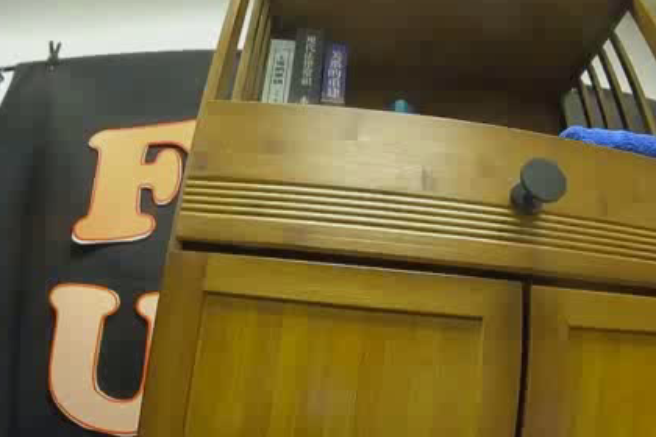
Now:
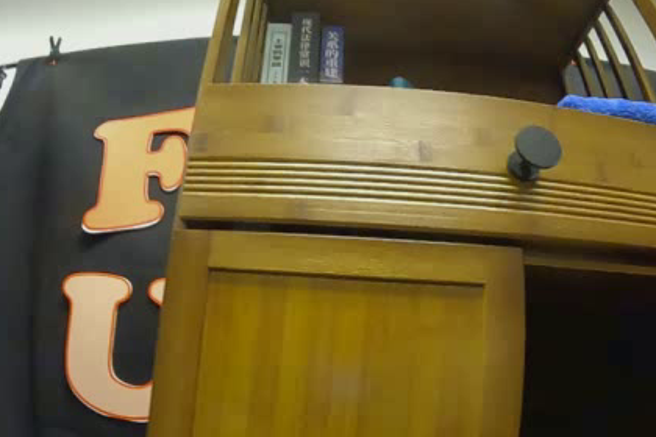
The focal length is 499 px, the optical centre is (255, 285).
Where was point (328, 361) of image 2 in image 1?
[322, 390]
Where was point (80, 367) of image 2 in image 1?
[63, 378]
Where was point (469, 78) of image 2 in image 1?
[470, 103]
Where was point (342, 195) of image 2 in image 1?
[343, 222]
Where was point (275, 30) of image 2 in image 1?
[279, 46]
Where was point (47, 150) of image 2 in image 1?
[40, 157]
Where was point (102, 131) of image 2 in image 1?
[96, 140]
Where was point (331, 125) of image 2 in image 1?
[335, 149]
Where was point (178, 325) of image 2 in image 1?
[171, 346]
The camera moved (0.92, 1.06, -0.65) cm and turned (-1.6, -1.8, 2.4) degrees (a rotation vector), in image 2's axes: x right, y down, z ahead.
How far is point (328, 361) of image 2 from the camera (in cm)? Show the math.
Match in image 1: (322, 390)
Lens distortion: too large to triangulate
Depth ≈ 34.7 cm
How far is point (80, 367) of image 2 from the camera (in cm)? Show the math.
Match in image 1: (63, 378)
Lens distortion: too large to triangulate
Depth ≈ 91.3 cm
